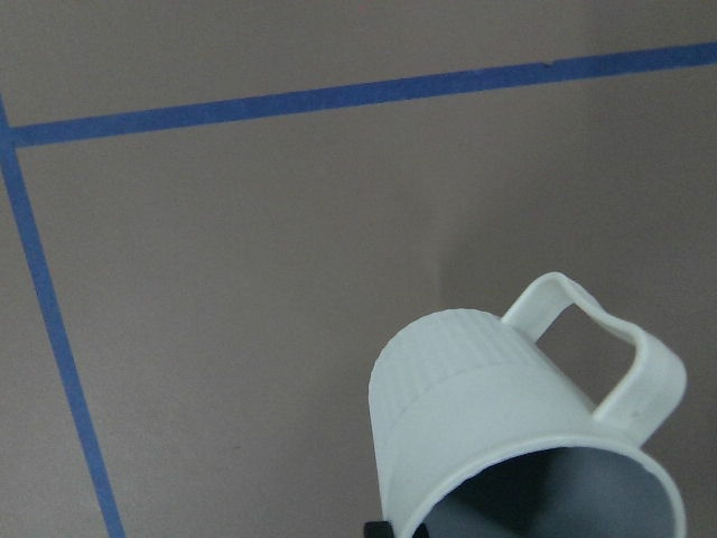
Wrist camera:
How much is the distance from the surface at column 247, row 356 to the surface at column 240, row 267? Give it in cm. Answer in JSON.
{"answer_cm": 5.0}

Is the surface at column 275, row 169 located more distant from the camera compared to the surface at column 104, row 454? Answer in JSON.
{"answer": false}

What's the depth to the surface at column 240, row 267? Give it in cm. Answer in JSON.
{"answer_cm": 26.9}

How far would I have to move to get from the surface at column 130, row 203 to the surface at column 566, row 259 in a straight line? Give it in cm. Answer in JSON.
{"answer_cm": 22.2}

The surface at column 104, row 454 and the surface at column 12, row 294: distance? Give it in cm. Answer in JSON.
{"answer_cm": 10.3}

